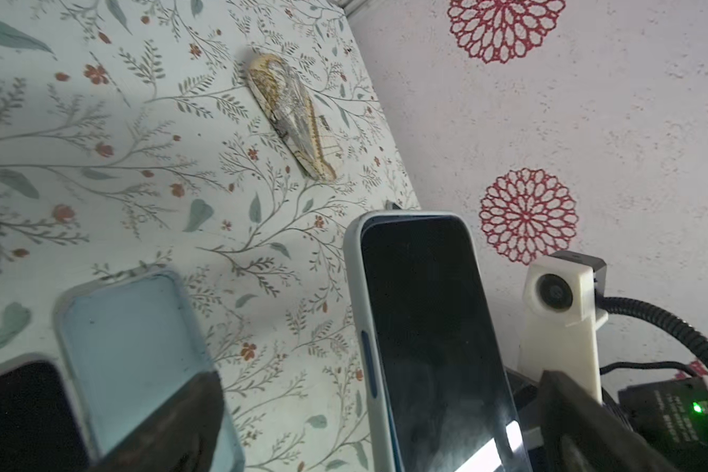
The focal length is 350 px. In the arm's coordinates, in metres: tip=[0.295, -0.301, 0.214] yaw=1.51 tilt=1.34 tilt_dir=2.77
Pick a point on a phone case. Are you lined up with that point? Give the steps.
Phone case: pixel (380, 423)
Going straight down, the gripper lands at: (83, 452)
Offset right in the picture ≈ 0.029 m
Offset up in the picture ≈ -0.001 m
Picture right, in the arm's axes = (cos(yaw), sin(yaw)) = (cos(1.51), sin(1.51)) = (0.061, 0.998)
Picture up, in the arm's axes = (-sin(yaw), cos(yaw)) = (-0.998, 0.061)
Move = offset right × picture right + offset up × picture up = 0.029 × (0.061, 0.998) + (-0.001) × (-0.998, 0.061) = (0.003, 0.029) m
New position = tip + move = (0.295, -0.301) + (0.003, 0.029) = (0.298, -0.272) m
Length of the move = √(0.003² + 0.029²) = 0.029 m
Lined up (within 0.02 m)? 0.029 ≥ 0.02, so no
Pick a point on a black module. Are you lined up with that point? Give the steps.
Black module: pixel (704, 452)
Going straight down, the gripper lands at: (83, 452)
Offset right in the picture ≈ 0.234 m
Offset up in the picture ≈ 0.002 m
Picture right, in the arm's axes = (cos(yaw), sin(yaw)) = (cos(1.51), sin(1.51)) = (0.061, 0.998)
Picture up, in the arm's axes = (-sin(yaw), cos(yaw)) = (-0.998, 0.061)
Move = offset right × picture right + offset up × picture up = 0.234 × (0.061, 0.998) + 0.002 × (-0.998, 0.061) = (0.012, 0.234) m
New position = tip + move = (0.295, -0.301) + (0.012, 0.234) = (0.307, -0.067) m
Length of the move = √(0.012² + 0.234²) = 0.234 m
Lined up (within 0.02 m)? 0.234 ≥ 0.02, so no
